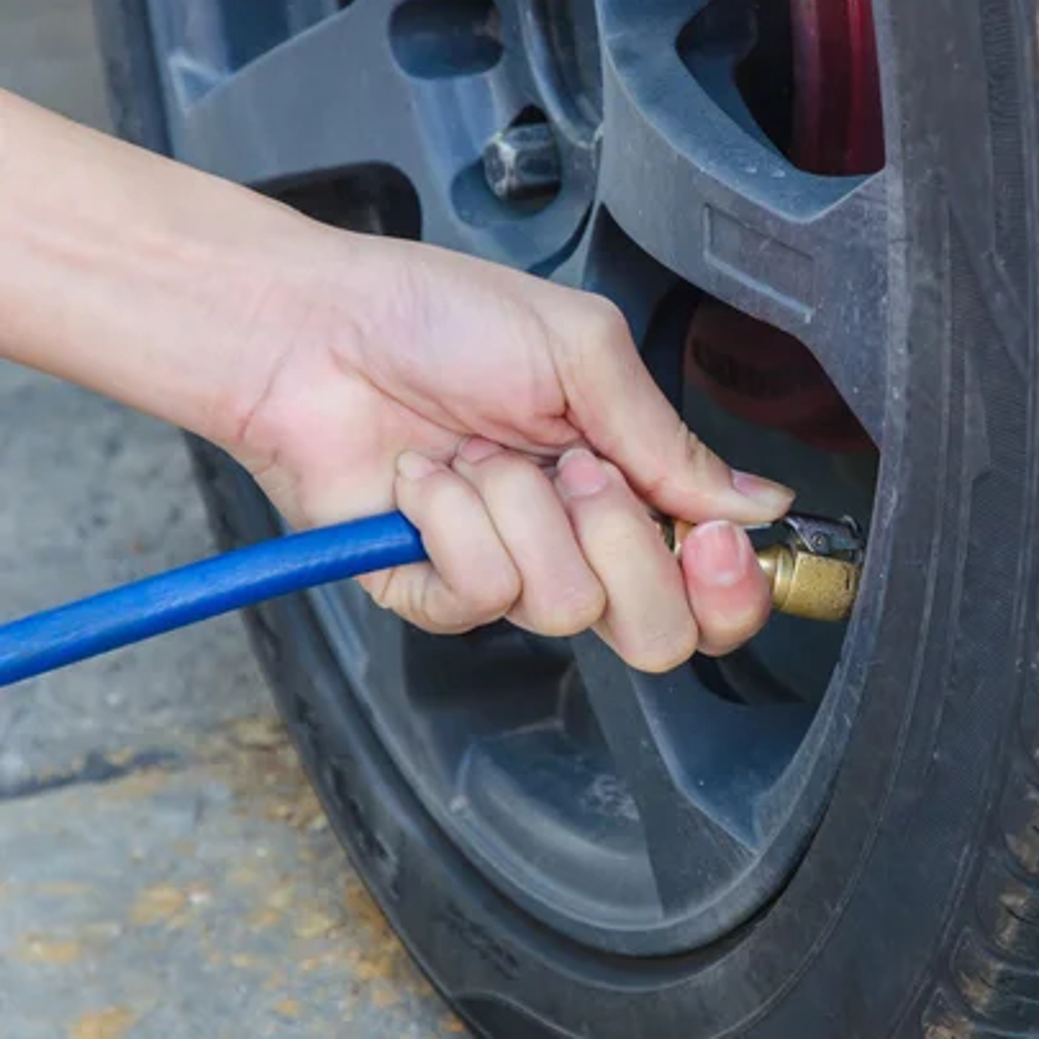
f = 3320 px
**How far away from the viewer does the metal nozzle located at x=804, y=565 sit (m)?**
0.786 metres

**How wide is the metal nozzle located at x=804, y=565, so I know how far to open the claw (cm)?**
2.3 centimetres

